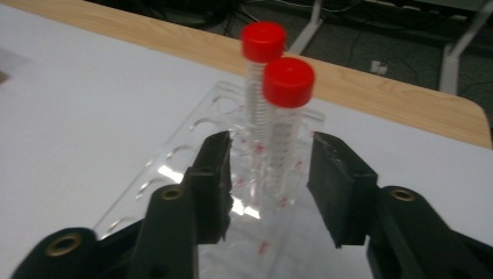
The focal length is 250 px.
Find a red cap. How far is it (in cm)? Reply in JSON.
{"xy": [262, 34], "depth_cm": 11.6}
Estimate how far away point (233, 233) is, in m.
0.181
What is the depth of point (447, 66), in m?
1.228
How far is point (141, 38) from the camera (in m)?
0.383
